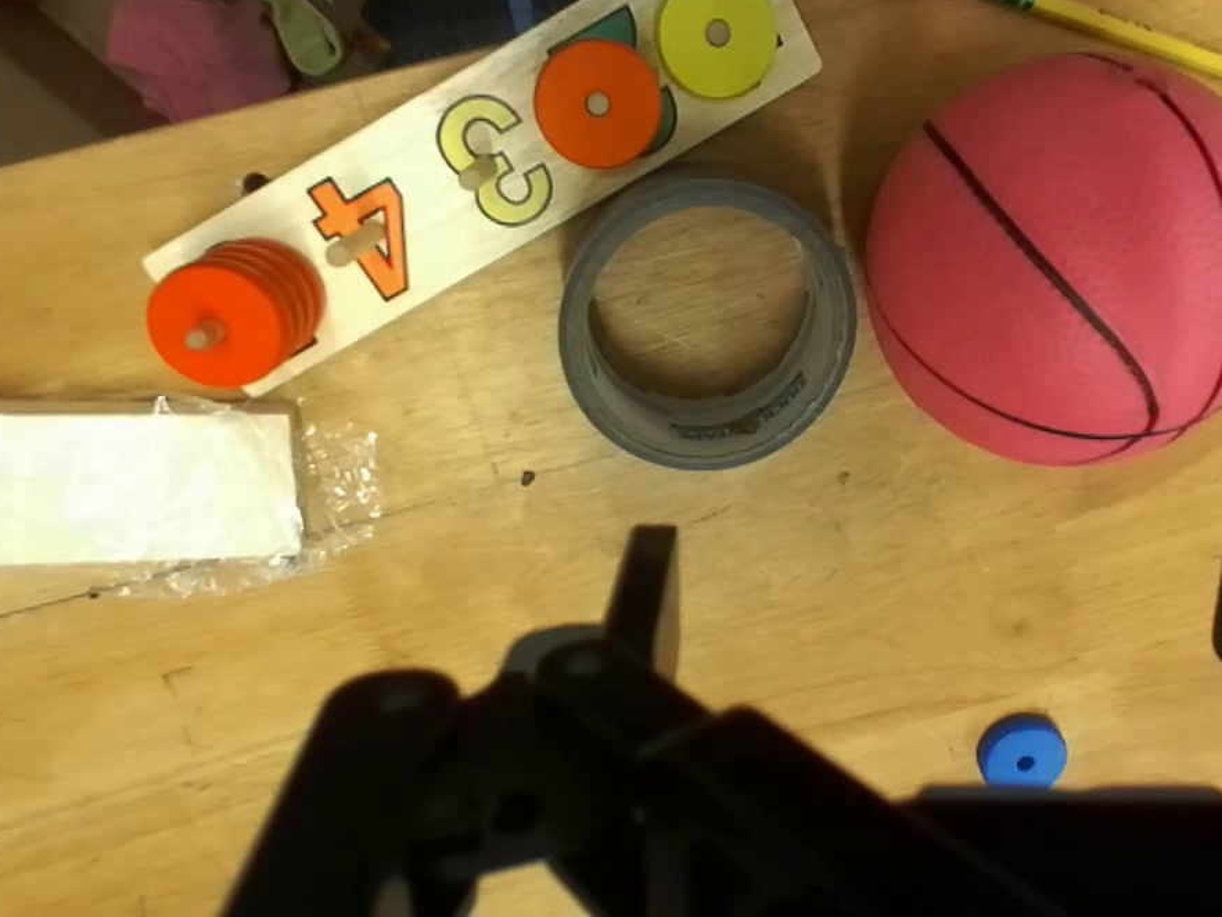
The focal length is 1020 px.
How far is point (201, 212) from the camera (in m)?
0.324
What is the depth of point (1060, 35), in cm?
33.8
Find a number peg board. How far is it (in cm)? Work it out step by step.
Pixel: (431, 245)
Edges: (428, 91), (520, 247)
Apparent size = sqrt((520 - 428)^2 + (247 - 91)^2) = 181 px
Real size ≈ 5.4 cm
Depth = focal length * real size / apparent size = 1020 * 5.4 / 181 = 30.4 cm
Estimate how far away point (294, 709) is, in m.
0.394
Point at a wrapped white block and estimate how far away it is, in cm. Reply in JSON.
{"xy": [79, 488], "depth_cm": 33.3}
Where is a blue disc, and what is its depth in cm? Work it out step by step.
Pixel: (1024, 751)
Edges: (977, 750), (1067, 750)
Apparent size = 1067 - 977 = 90 px
Real size ≈ 3.9 cm
Depth = focal length * real size / apparent size = 1020 * 3.9 / 90 = 44.2 cm
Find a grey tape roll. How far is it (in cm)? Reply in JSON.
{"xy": [757, 420], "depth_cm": 33.9}
